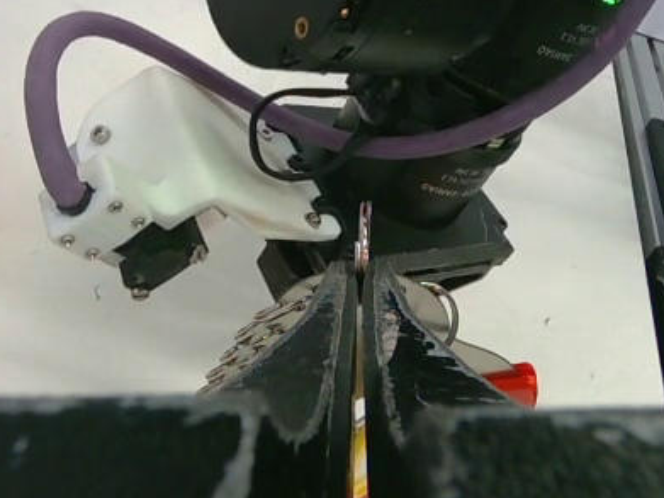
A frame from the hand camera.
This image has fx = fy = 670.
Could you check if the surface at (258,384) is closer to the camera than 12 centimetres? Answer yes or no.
yes

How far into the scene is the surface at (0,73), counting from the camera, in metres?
It's roughly 0.440 metres from the lens.

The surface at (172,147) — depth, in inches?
Somewhere near 7.2 inches.

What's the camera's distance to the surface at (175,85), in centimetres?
The depth is 19.4 centimetres.

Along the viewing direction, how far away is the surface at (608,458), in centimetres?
Around 3.2 centimetres.

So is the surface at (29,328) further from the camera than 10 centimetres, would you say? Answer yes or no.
yes

